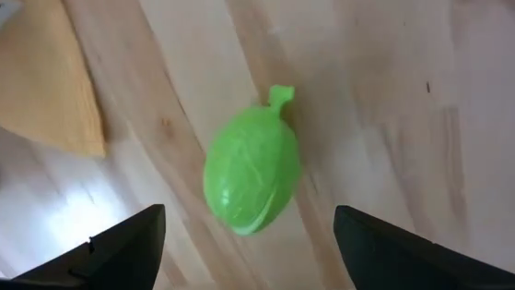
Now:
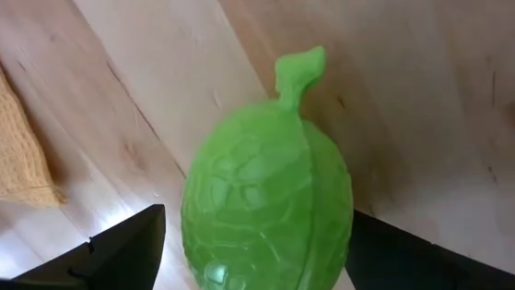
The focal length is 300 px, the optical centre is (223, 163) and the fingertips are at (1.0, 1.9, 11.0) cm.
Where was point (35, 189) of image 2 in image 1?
[90, 143]
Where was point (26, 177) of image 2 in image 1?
[85, 134]
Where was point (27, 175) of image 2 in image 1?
[86, 133]
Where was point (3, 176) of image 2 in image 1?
[67, 132]
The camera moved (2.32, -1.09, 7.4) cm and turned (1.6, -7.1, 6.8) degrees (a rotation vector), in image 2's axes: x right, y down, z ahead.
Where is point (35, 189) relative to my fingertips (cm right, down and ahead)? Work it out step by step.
In image 1: (90, 143)
Lens distortion: small
Corrected for the turn = (90, 143) rotated by (-1.6, 7.1, -6.8) degrees = (132, 165)
Shift in x = 132 - 35 = 97 px
Pixels from centre = 132 - 223 = -91 px
Depth = (focal length × move right - pixels from centre × move ahead) / shift = (300 × 2.32 - (-91) × 7.4) / 97 = (696 - (-673.4)) / 97 = 1369.4 / 97 = 14.1 cm
Right of the camera ≈ -9.0 cm
Down from the camera ≈ 1.2 cm
From the fingertips = (right, down, depth) - fingertips = (-9.0, 1.2, 14.1) - (1.0, 1.9, 11.0) = (-10.0, -0.7, 3.1) cm
Between the fingers? no
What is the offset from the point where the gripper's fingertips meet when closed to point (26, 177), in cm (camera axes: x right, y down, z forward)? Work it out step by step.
In image 1: (85, 134)
Lens distortion: small
Corrected for the turn = (85, 134) rotated by (-1.6, 7.1, -6.8) degrees = (126, 157)
Shift in x = 126 - 26 = 100 px
Pixels from centre = 126 - 223 = -97 px
Depth = (focal length × move right - pixels from centre × move ahead) / shift = (300 × 2.32 - (-97) × 7.4) / 100 = (696 - (-717.8)) / 100 = 1413.8 / 100 = 14.1 cm
Right of the camera = (x - centre x) × depth / focal length = (26 - 223) × 14.1 / 300 = -9.3 cm
Down from the camera = (y - centre y) × depth / focal length = (177 - 163) × 14.1 / 300 = 0.7 cm
From the fingertips = (right, down, depth) - fingertips = (-9.3, 0.7, 14.1) - (1.0, 1.9, 11.0) = (-10.3, -1.2, 3.1) cm
Between the fingers? no
